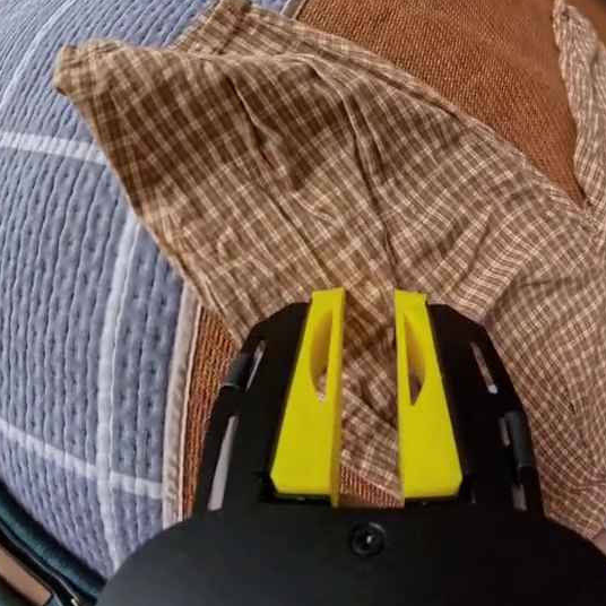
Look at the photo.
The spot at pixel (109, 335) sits twenty-six centimetres from the camera.
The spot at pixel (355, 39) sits twenty-eight centimetres from the camera.
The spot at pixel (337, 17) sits twenty-eight centimetres from the camera.
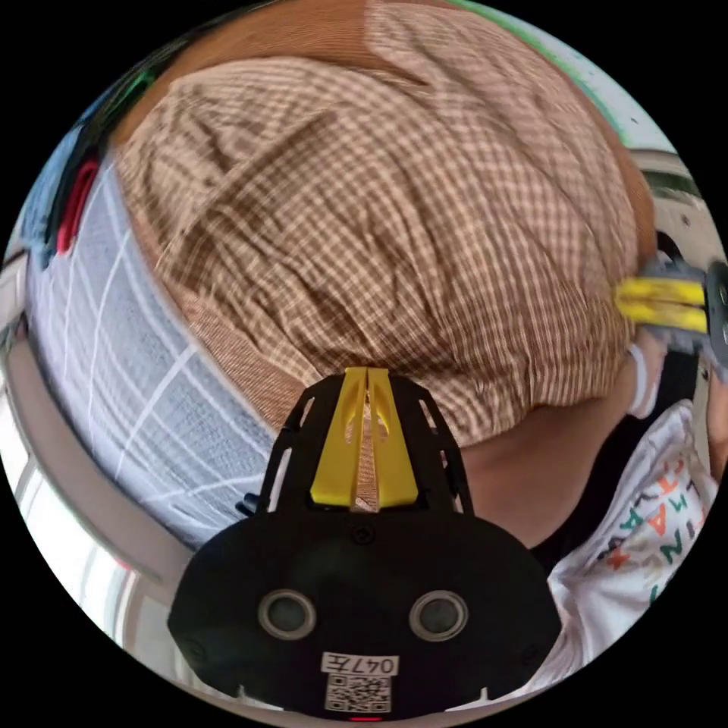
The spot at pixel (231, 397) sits thirty-two centimetres from the camera.
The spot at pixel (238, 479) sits forty-six centimetres from the camera.
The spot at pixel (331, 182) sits sixteen centimetres from the camera.
